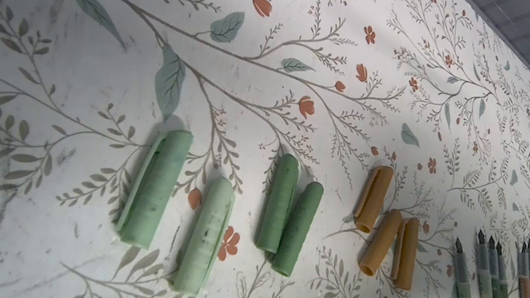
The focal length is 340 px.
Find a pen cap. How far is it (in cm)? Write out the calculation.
Location: (377, 185)
Opposite edges: (361, 230), (385, 166)
Size in pixels = sqrt((385 - 361)**2 + (230 - 166)**2) = 68 px
True size ~ 5.5 cm
Depth = focal length * true size / size in pixels = 340 * 5.5 / 68 = 27.5 cm
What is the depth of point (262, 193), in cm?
21.4
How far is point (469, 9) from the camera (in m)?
0.46
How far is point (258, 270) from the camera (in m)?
0.20
